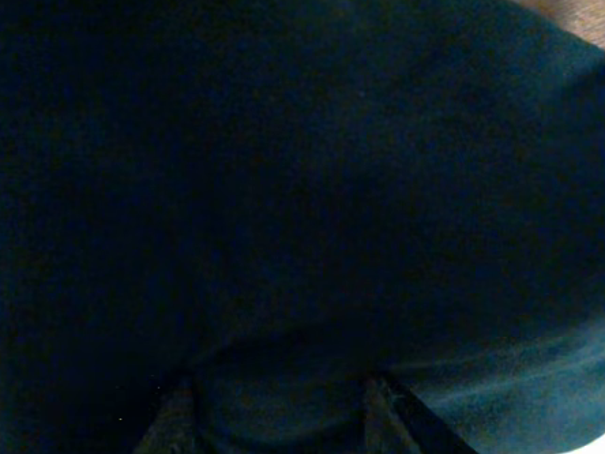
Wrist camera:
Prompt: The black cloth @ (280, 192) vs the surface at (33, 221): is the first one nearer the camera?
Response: no

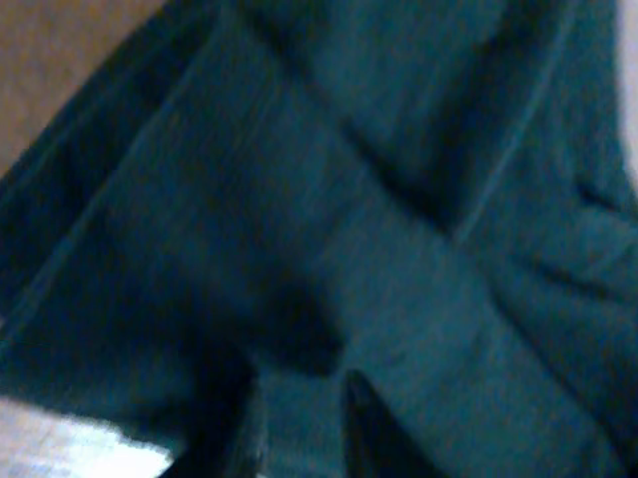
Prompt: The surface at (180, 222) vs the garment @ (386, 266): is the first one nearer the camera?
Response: yes

